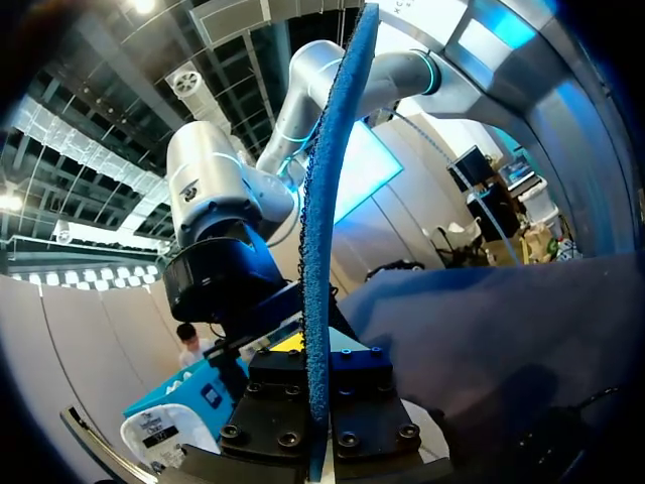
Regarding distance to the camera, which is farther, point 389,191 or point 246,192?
point 389,191

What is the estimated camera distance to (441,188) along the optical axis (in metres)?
2.095

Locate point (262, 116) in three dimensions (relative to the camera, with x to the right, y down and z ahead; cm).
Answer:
(-157.3, -350.7, 481.8)

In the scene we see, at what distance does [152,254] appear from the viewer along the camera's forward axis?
17.653 ft

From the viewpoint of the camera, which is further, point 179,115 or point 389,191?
point 179,115

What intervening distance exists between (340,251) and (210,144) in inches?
79.83

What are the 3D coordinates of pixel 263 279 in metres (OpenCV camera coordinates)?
(-0.038, 0.022, 0.137)

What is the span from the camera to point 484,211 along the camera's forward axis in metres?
1.788

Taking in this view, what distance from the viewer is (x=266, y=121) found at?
16.604 feet

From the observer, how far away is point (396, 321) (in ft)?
1.354

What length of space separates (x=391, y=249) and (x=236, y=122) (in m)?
5.029

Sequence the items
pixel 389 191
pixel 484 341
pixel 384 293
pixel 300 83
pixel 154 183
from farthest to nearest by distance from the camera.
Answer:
pixel 154 183, pixel 389 191, pixel 384 293, pixel 300 83, pixel 484 341

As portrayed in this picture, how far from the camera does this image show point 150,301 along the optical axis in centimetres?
182.7

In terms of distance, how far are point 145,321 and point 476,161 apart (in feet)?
12.791

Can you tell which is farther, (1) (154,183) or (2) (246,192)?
(1) (154,183)

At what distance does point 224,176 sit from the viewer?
7.52 inches

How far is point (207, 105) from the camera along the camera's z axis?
3.249 meters

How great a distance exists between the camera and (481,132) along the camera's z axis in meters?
1.823

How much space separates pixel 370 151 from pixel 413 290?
142.6 cm

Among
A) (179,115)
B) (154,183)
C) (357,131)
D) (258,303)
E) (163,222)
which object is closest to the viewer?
(258,303)

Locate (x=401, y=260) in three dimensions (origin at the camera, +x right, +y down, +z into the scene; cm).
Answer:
(71.0, 12.2, 178.6)

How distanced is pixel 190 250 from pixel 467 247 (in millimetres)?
2287

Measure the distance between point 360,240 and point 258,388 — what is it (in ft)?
6.935
